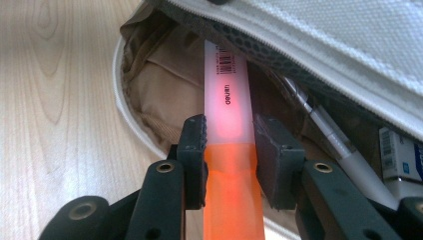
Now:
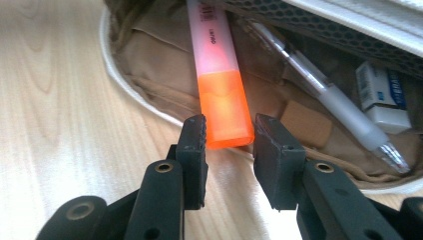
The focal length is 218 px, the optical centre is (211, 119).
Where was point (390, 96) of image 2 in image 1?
[416, 169]
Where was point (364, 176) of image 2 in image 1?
out of view
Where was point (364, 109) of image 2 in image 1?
[385, 178]
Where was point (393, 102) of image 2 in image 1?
[418, 177]
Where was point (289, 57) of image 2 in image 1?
[311, 111]
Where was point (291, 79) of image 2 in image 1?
[310, 136]
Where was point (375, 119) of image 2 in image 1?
[398, 194]
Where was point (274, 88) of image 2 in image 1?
hidden
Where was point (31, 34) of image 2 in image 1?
[45, 57]
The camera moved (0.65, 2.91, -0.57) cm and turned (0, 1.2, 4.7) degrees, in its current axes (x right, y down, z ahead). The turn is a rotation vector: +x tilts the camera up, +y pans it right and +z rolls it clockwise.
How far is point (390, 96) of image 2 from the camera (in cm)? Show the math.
In image 1: (416, 169)
Lens distortion: small
Without the rotation = (416, 169) rotated by (0, -1.2, -4.7) degrees = (411, 152)
Shift in y = 152 - 96 = 56 px
Pixels from centre = 152 - 119 = 33 px
Depth = (focal length * move down - pixels from centre * move ahead) / shift = (218 * 2.91 - 33 * (-0.57)) / 56 = (634.38 - (-18.81)) / 56 = 653.19 / 56 = 11.7 cm
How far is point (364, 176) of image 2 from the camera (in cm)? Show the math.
In image 1: out of view, so can't triangulate
Estimated depth: about 11.0 cm
